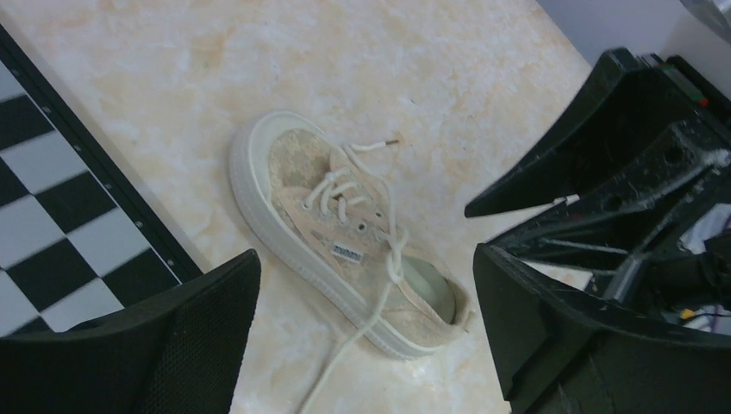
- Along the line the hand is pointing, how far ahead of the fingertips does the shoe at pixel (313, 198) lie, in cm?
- about 10.9 cm
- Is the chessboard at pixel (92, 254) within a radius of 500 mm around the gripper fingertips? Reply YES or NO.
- YES
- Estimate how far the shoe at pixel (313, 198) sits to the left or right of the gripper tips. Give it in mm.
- 45 mm to the left
